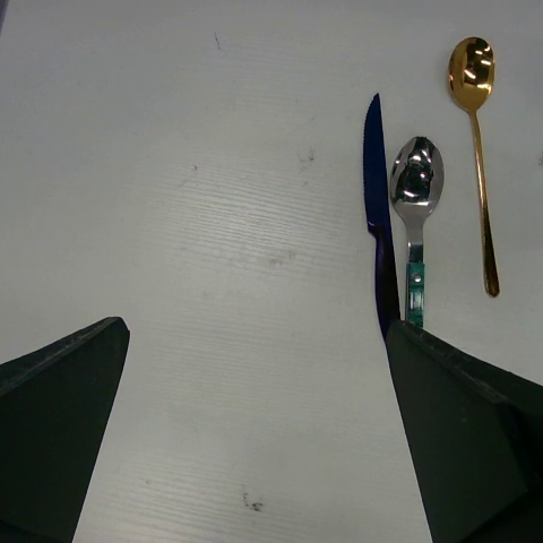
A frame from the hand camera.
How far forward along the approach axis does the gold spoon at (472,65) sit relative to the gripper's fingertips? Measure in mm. about 271 mm
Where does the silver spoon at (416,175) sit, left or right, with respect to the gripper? right
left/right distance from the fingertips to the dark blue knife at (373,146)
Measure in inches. right 3.4 in
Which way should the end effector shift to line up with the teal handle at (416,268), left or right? right
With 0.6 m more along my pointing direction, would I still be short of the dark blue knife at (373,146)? no
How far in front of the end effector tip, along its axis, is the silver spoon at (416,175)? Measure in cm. about 19.0 cm
